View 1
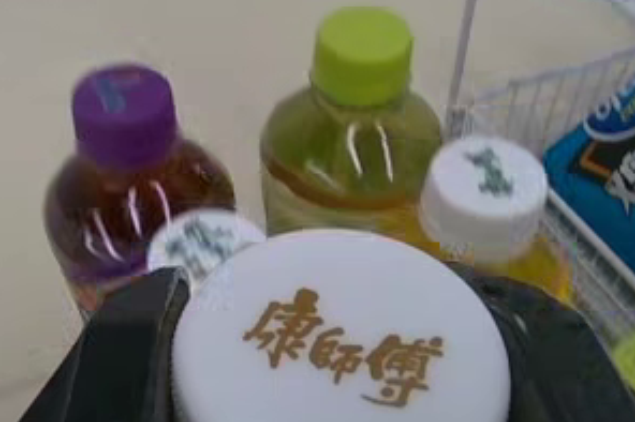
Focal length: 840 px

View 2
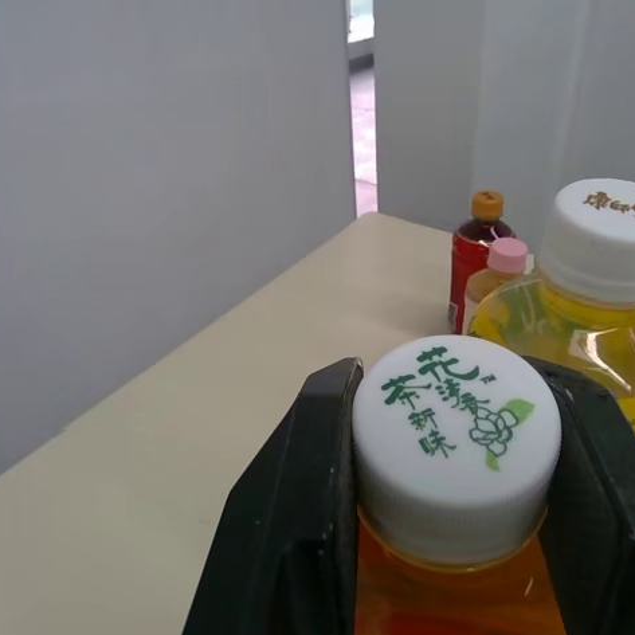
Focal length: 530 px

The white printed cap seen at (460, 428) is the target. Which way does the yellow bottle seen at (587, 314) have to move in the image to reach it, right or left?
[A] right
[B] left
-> B
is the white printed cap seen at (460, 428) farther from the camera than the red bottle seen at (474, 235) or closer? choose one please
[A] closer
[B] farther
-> A
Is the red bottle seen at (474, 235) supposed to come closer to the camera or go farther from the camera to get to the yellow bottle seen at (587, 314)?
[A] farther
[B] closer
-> B
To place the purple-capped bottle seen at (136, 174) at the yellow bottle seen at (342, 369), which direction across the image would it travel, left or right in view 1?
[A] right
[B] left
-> A
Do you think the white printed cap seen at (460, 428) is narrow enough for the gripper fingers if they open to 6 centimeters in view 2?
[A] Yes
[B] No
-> A
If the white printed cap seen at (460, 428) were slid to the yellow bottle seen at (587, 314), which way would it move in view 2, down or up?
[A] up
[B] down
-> A
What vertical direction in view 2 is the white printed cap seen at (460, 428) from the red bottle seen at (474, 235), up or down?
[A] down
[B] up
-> A
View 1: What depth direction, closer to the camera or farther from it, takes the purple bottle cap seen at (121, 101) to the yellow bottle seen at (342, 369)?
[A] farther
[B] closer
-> B
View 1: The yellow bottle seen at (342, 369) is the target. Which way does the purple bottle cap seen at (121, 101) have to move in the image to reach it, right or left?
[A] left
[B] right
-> B
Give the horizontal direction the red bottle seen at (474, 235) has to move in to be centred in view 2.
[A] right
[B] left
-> B
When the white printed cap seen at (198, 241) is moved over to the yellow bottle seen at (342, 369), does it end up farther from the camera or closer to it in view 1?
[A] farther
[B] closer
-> B
